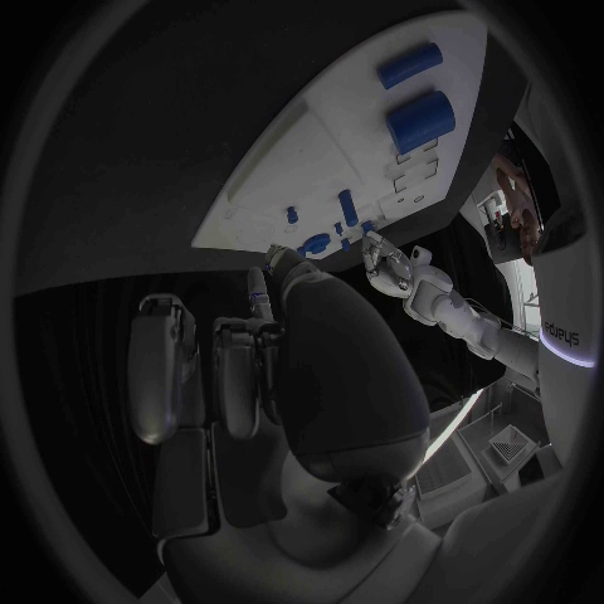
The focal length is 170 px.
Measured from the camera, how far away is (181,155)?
0.104 m

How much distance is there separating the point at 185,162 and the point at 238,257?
0.733 ft

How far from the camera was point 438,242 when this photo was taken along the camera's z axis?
2.994ft

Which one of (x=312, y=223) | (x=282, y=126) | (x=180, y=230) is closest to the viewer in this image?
(x=282, y=126)

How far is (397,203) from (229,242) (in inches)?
12.13

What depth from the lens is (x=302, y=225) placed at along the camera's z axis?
28.6 centimetres

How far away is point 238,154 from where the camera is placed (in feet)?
0.423

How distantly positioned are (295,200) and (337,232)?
0.503 feet

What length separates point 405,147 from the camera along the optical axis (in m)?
0.113

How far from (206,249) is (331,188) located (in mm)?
214

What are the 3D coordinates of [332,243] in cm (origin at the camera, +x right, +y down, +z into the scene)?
(8.9, -11.9, 41.6)

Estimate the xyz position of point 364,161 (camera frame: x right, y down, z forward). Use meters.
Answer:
(0.079, -0.134, 0.167)

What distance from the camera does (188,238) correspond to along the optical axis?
0.210 metres

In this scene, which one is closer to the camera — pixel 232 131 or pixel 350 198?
pixel 232 131

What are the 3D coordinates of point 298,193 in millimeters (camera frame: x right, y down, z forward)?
(1, -99, 178)

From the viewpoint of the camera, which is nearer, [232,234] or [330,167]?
[330,167]

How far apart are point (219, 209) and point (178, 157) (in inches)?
2.97

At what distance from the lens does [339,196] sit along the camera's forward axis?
20.1 centimetres

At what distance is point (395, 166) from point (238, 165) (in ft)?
0.601

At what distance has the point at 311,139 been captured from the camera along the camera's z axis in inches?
4.54

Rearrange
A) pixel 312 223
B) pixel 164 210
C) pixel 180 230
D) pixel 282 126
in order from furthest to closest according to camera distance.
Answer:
1. pixel 312 223
2. pixel 180 230
3. pixel 164 210
4. pixel 282 126

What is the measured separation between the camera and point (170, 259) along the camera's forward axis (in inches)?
9.32

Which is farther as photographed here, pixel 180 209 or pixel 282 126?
pixel 180 209
